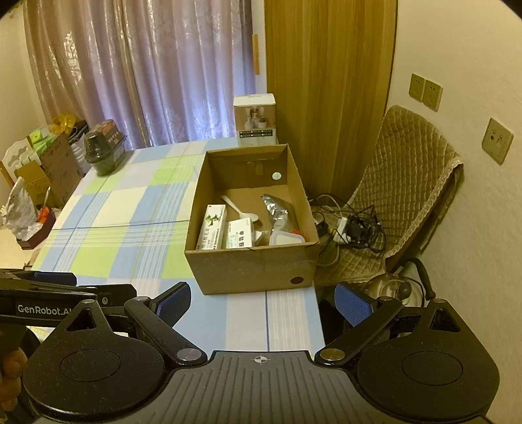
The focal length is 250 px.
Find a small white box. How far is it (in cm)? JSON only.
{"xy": [212, 227], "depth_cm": 46.5}
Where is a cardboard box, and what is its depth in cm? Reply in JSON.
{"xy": [240, 174], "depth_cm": 65.1}
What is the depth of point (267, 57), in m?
0.708
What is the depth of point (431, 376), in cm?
4.0
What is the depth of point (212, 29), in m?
1.190
